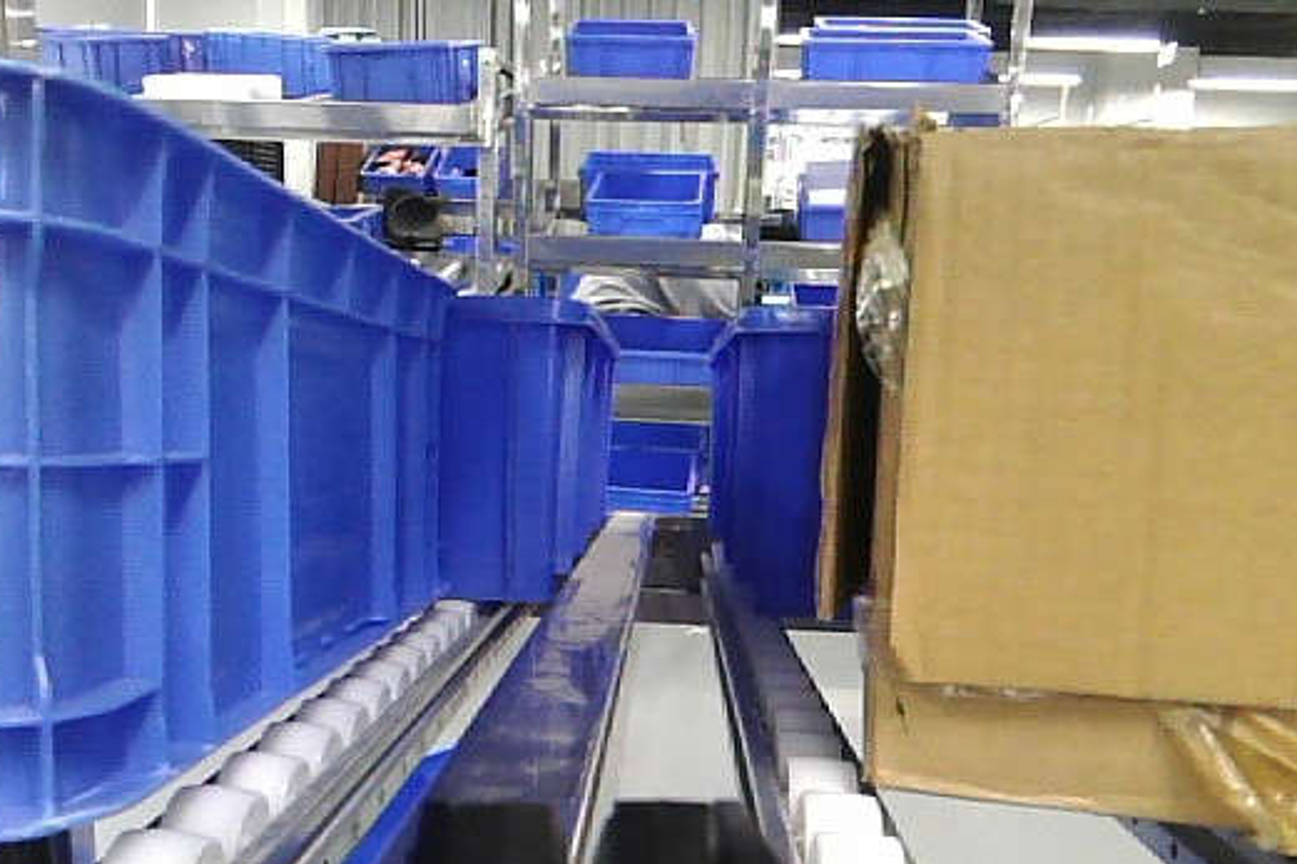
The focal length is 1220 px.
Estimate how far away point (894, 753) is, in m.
0.367
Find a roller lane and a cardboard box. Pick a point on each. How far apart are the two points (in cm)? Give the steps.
Roller lane: at (285, 760), depth ≈ 39.3 cm
Cardboard box: at (1128, 424), depth ≈ 33.8 cm
Gap across the image ≈ 26.5 cm
Depth gap = 39.3 − 33.8 = 5.5 cm
Total distance = √(gap across the image² + depth gap²) = √(26.5² + 5.5²) = 27.1 cm
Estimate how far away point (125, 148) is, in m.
0.283
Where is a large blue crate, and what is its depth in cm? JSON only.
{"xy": [85, 424], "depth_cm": 28.0}
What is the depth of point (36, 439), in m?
0.263
